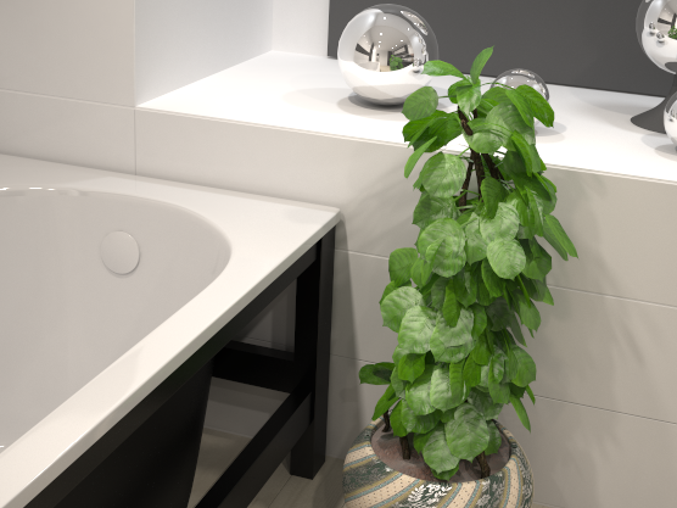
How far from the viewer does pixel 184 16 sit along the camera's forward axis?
9.26 feet

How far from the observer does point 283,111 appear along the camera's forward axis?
106 inches

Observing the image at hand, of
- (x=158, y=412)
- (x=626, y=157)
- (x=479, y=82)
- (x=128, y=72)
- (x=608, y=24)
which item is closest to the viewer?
(x=158, y=412)

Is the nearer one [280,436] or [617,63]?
[280,436]

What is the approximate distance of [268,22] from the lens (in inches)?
132

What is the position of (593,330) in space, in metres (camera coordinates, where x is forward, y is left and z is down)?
(2.45, -0.58, 0.17)

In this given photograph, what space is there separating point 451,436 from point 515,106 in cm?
68

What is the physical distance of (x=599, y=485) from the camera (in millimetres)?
2577

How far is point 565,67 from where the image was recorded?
3081 millimetres

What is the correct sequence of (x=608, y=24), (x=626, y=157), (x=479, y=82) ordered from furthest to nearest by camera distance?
1. (x=608, y=24)
2. (x=626, y=157)
3. (x=479, y=82)

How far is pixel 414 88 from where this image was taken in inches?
106

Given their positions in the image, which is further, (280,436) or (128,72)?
(128,72)

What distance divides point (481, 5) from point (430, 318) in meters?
1.27

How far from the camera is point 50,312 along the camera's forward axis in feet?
8.83

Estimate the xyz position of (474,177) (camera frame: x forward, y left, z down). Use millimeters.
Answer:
(2424, -307, -173)

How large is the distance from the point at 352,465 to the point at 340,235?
546mm

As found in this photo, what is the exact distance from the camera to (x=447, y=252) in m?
2.09

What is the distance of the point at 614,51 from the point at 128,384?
1869mm

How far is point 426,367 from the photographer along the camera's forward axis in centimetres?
222

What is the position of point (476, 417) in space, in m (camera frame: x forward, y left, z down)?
(2.24, -0.28, 0.33)

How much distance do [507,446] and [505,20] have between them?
131cm

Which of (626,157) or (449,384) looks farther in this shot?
(626,157)

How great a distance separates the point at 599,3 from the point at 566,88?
0.26 meters
